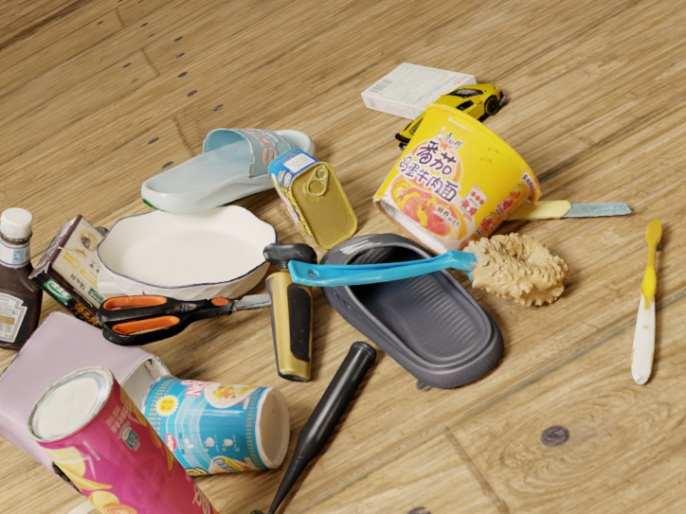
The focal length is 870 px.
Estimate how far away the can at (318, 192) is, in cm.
100.4
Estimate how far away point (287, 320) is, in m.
0.84
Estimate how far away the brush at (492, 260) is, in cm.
76.1
